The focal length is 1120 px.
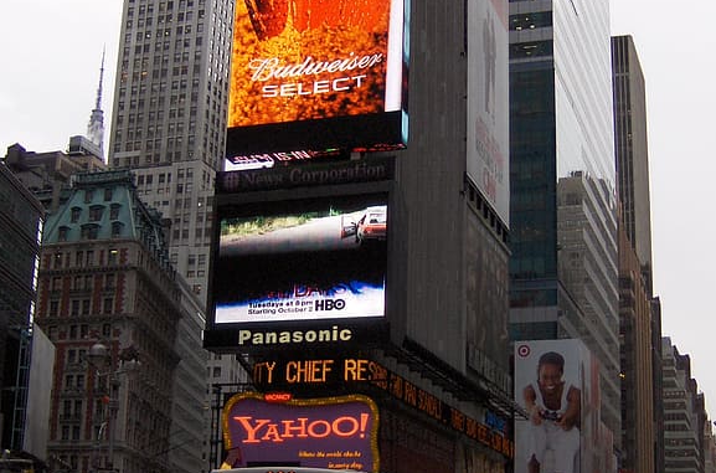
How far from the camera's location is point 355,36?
2452 inches

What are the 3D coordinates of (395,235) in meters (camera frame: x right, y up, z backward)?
(1.90, 0.07, -57.04)

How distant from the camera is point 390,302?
184 feet

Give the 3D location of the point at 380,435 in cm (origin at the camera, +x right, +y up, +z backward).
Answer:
(117, -1033, -5830)

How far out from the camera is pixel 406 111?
60.9 meters

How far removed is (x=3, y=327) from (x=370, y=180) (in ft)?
77.9

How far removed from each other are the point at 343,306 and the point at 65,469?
16386 millimetres

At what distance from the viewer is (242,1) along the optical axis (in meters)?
65.5

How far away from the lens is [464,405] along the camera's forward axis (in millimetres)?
79560

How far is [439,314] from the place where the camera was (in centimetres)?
7060

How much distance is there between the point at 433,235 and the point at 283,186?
13.1 metres

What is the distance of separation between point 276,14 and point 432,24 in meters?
12.4

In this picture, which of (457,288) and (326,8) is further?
(457,288)

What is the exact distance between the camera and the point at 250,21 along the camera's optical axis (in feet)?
212

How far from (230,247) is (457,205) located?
22.3 meters

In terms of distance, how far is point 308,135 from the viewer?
61.6 meters

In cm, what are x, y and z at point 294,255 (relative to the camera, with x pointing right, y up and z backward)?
(-330, -97, -5845)

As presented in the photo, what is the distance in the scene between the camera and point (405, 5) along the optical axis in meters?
62.5

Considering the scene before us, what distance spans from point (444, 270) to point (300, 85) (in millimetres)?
17009

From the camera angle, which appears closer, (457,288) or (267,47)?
(267,47)
